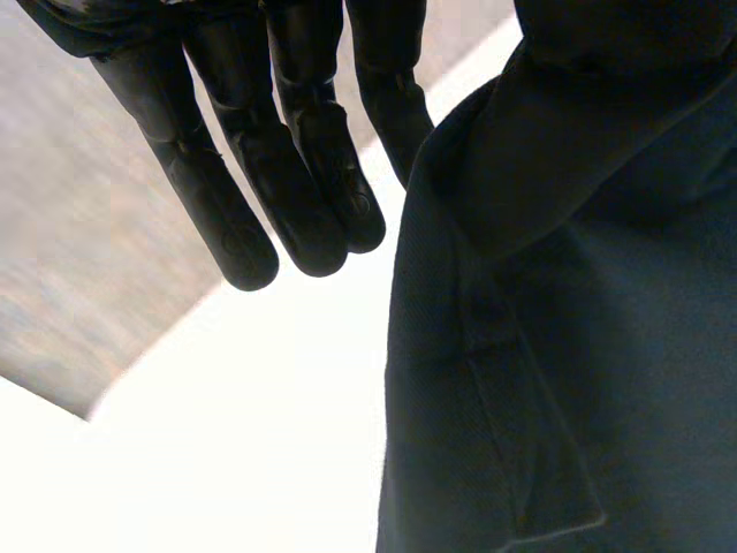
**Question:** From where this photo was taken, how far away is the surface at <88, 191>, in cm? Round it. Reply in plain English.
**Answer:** Relative to the camera, the surface at <88, 191> sits at a depth of 61 cm.

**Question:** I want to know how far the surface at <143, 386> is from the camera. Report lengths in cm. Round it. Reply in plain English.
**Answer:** From the lens, the surface at <143, 386> is about 66 cm away.

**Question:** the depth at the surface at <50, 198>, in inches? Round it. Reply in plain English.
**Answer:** Measured from the camera, the surface at <50, 198> is 23 in away.

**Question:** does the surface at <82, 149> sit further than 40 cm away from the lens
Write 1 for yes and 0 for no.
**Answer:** 1

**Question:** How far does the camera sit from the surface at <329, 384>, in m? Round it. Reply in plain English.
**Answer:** The estimated depth of the surface at <329, 384> from the camera is 0.44 m.

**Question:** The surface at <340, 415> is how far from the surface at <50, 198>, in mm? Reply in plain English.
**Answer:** Measured in 3D, the distance from the surface at <50, 198> to the surface at <340, 415> is 497 mm.

